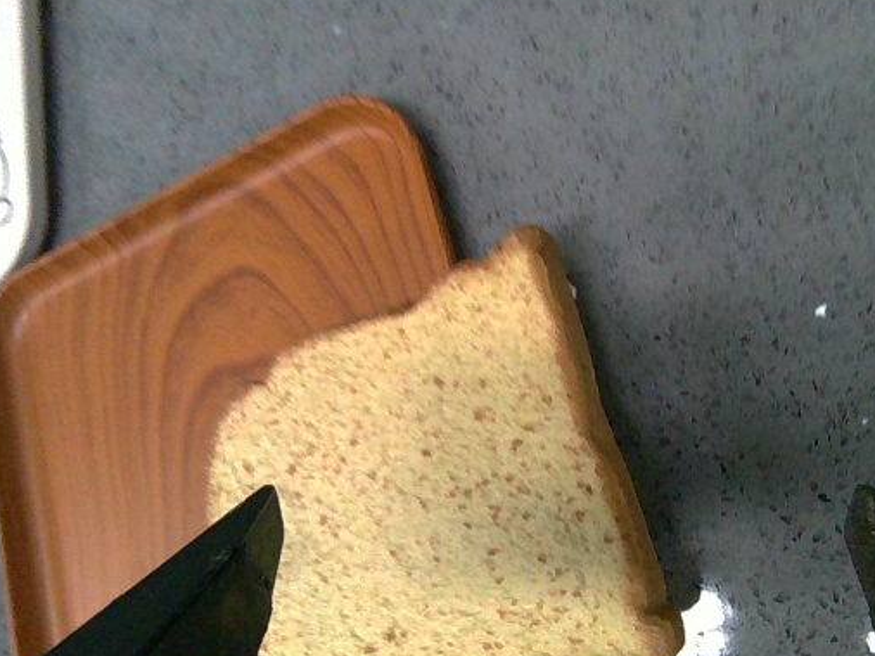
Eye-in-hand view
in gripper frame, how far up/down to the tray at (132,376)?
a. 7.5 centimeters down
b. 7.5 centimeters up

a

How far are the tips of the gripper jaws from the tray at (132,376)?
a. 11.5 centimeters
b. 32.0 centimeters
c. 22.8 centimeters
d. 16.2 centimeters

c

